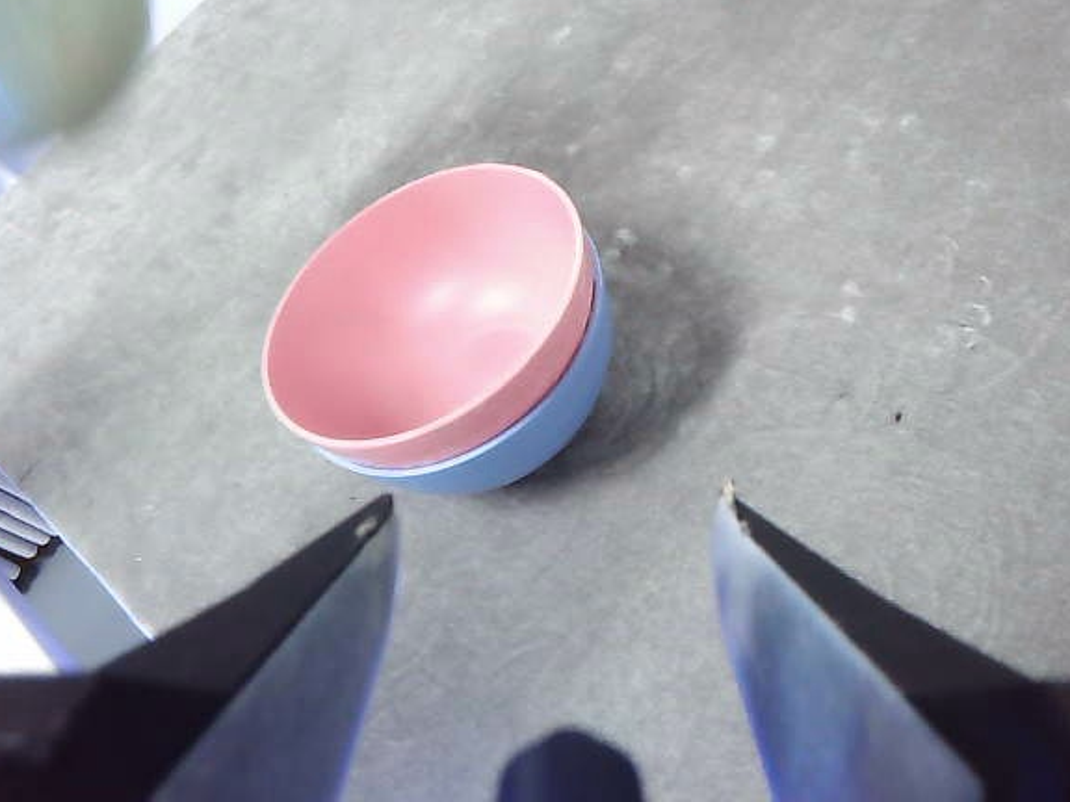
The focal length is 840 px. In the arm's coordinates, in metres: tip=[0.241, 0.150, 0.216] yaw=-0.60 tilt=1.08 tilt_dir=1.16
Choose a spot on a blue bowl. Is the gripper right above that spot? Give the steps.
Blue bowl: pixel (528, 444)
Spot straight below the gripper: (741, 794)
Offset right in the image ≈ -0.053 m
Offset up in the image ≈ 0.102 m
Image right, in the arm's axes = (cos(yaw), sin(yaw)) = (cos(-0.60), sin(-0.60)) = (0.825, -0.565)
Image up, in the arm's axes = (-sin(yaw), cos(yaw)) = (0.565, 0.825)
Move = offset right × image right + offset up × image up = -0.053 × (0.825, -0.565) + 0.102 × (0.565, 0.825) = (0.014, 0.114) m
Target = tip + move = (0.241, 0.150) + (0.014, 0.114) = (0.255, 0.264) m
Length of the move = √(0.014² + 0.114²) = 0.115 m
Lined up (within 0.02 m)? 0.115 ≥ 0.02, so no
